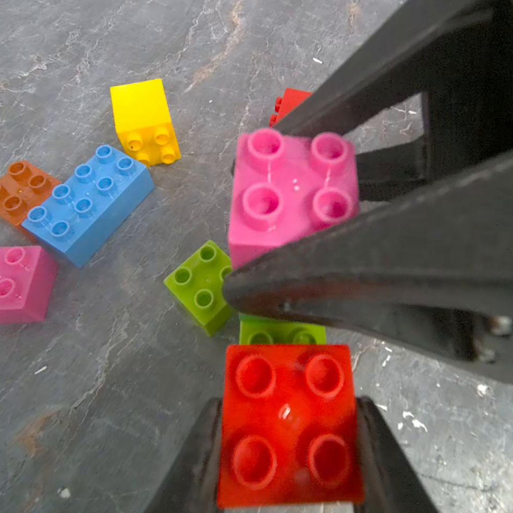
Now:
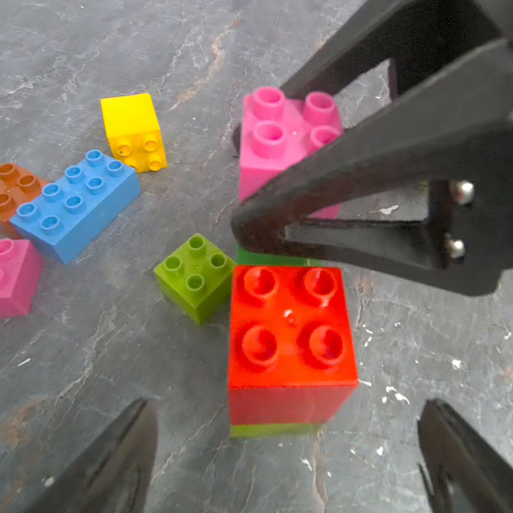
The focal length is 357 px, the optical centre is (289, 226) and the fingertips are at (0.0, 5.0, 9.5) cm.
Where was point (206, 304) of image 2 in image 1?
[215, 321]
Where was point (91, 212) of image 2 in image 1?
[101, 215]
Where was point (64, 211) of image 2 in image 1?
[74, 215]
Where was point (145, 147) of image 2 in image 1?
[157, 141]
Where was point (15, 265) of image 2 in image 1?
[27, 274]
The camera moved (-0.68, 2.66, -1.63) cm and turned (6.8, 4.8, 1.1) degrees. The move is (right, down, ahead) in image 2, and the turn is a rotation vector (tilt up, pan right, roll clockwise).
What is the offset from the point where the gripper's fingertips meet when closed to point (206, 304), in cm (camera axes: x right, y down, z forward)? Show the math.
Same point in image 1: (215, 321)
Lens distortion: small
Without the rotation = (215, 321) rotated by (-6.8, -4.8, -1.1) degrees = (182, 373)
Shift in y = 373 - 304 = 69 px
Pixels from centre = 373 - 226 = 147 px
Depth = (focal length · move down - pixels from centre · move ahead) / shift = (357 · 2.66 - 147 · (-1.63)) / 69 = (949.62 - (-239.61)) / 69 = 1189.23 / 69 = 17.2 cm
Right of the camera ≈ -4.0 cm
Down from the camera ≈ 3.5 cm
From the fingertips = (right, down, depth) - fingertips = (-4.0, 3.5, 17.2) - (0.0, 5.0, 9.5) = (-4.0, -1.5, 7.7) cm
If I closed now, would that point be between the fingertips? no
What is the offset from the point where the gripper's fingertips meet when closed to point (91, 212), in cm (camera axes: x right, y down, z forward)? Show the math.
Same point in image 1: (101, 215)
Lens distortion: small
Without the rotation = (101, 215) rotated by (-6.8, -4.8, -1.1) degrees = (60, 262)
Shift in y = 262 - 212 = 50 px
Pixels from centre = 262 - 226 = 36 px
Depth = (focal length · move down - pixels from centre · move ahead) / shift = (357 · 2.66 - 36 · (-1.63)) / 50 = (949.62 - (-58.68)) / 50 = 1008.3 / 50 = 20.2 cm
Right of the camera = (x - centre x) · depth / focal length = (91 - 289) · 20.2 / 357 = -11.2 cm
Down from the camera = (y - centre y) · depth / focal length = (212 - 226) · 20.2 / 357 = -0.8 cm
From the fingertips = (right, down, depth) - fingertips = (-11.2, -0.8, 20.2) - (0.0, 5.0, 9.5) = (-11.2, -5.8, 10.7) cm
If I closed now, would that point be between the fingertips? no
